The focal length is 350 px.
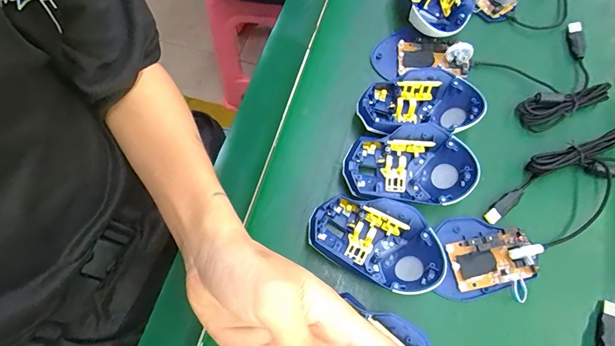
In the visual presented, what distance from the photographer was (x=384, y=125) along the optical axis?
342 mm

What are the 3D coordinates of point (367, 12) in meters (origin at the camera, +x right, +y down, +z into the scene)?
(0.075, -0.201, 0.438)

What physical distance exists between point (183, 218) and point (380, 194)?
17.9 centimetres

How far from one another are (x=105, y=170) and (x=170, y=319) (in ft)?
0.483

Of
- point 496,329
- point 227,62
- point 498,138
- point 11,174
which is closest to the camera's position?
point 11,174

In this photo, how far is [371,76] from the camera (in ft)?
1.341

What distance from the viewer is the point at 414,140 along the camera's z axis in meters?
0.333

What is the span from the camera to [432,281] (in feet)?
0.976

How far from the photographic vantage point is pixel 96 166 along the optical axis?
0.300 metres

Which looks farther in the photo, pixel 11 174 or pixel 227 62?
pixel 227 62

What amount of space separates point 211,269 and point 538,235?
0.315m

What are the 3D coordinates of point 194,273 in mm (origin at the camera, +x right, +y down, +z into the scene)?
(-71, 63, 220)

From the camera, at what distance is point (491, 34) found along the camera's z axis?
42.8 cm

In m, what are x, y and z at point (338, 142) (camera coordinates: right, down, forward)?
(0.034, -0.033, 0.381)

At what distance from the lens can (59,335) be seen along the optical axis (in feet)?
1.030

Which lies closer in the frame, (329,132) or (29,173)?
(29,173)

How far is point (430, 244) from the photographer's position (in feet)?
1.021

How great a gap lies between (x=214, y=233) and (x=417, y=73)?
272 millimetres

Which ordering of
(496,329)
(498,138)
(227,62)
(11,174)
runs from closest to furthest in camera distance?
(11,174) → (496,329) → (498,138) → (227,62)

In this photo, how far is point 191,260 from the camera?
0.225 metres

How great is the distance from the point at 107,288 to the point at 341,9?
16.11 inches

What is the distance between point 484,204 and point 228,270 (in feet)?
0.896

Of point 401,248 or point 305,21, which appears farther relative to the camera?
point 305,21
